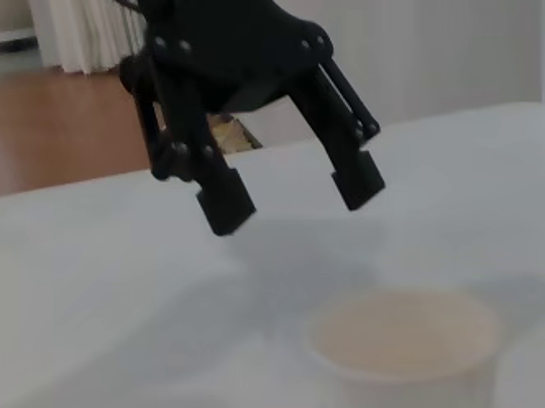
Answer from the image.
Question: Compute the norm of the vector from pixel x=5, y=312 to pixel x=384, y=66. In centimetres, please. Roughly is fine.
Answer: Roughly 107 centimetres in a straight line.

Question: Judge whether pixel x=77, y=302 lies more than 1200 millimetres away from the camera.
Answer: No

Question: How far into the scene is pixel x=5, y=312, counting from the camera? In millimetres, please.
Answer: It's roughly 608 millimetres from the lens.

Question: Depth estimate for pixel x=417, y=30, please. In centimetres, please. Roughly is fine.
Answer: Around 142 centimetres.

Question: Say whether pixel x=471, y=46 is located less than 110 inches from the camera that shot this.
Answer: Yes

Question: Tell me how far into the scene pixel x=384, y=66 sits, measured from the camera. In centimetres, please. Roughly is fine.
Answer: 158 centimetres, roughly.

